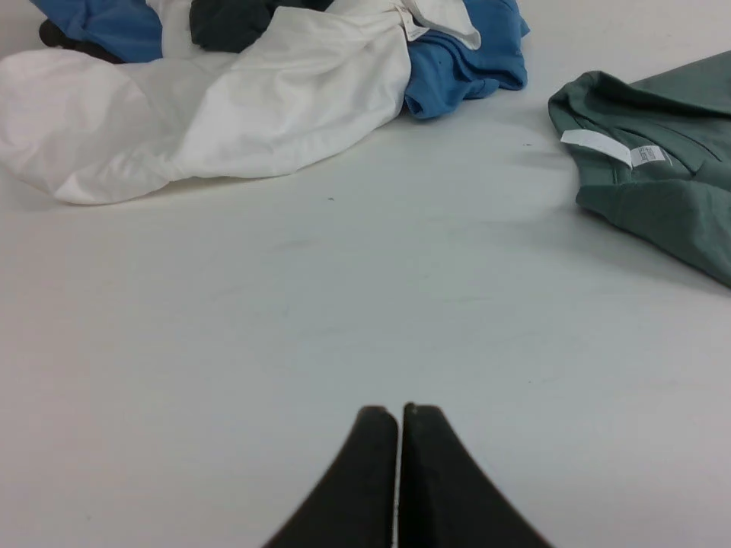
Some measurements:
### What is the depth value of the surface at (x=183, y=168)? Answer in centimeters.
~41.4 cm

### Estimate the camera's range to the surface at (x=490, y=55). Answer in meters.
~0.533 m

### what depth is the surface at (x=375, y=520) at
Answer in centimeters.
~7.9 cm

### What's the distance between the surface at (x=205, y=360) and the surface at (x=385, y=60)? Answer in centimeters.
~26.6 cm

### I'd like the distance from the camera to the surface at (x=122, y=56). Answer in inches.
~21.4 in

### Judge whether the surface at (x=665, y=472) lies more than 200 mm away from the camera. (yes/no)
yes

